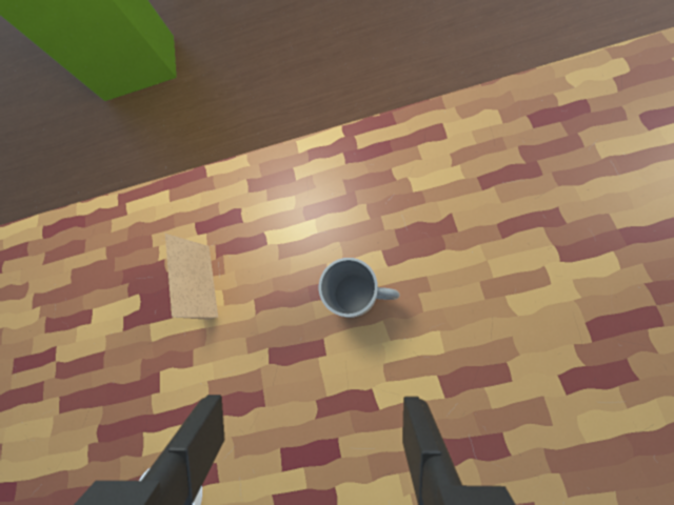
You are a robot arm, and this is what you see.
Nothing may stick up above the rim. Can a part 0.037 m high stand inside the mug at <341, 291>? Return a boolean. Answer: True
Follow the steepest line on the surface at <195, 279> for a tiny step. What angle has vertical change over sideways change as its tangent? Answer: 79 deg.
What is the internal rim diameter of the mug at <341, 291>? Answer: 0.067 m.
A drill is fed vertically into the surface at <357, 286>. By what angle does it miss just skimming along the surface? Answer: 90 deg.
